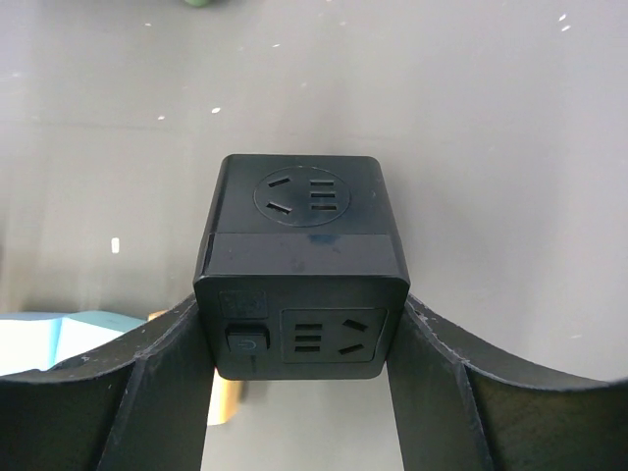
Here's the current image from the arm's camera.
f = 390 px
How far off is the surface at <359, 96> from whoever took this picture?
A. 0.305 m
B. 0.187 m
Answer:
B.
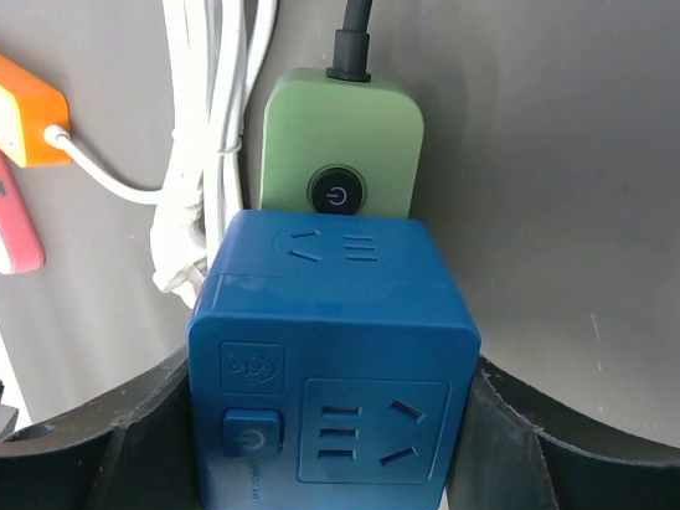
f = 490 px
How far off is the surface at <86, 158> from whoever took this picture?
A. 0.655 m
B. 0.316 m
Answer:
B.
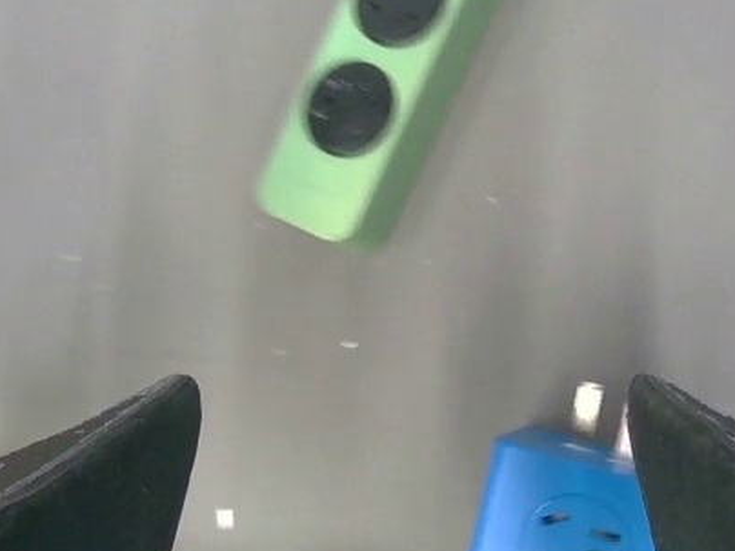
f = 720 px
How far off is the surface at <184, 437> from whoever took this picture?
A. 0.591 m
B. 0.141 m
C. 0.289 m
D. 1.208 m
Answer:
B.
